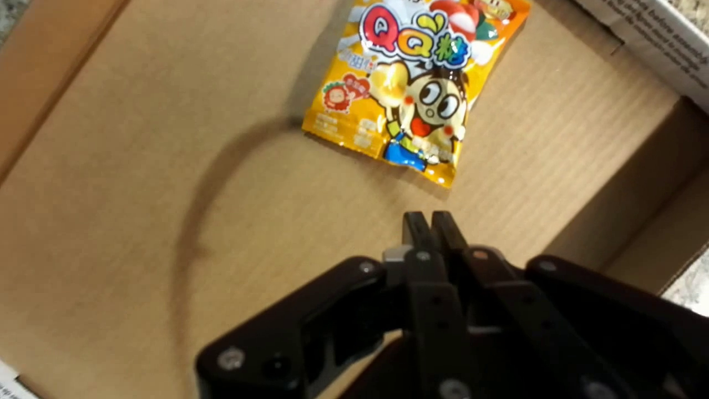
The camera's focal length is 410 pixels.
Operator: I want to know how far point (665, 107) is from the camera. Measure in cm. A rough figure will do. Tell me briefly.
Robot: Point (665, 107) sits 22 centimetres from the camera.
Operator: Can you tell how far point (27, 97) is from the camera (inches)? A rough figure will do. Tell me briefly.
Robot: The distance from the camera to point (27, 97) is 9 inches.
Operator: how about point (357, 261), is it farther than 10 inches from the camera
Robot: No.
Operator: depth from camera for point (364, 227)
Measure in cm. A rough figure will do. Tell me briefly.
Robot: Point (364, 227) appears at a camera distance of 24 centimetres.
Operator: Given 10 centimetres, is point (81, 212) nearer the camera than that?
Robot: No.
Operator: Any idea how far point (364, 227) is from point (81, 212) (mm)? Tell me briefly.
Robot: Between point (364, 227) and point (81, 212), the distance is 172 millimetres.
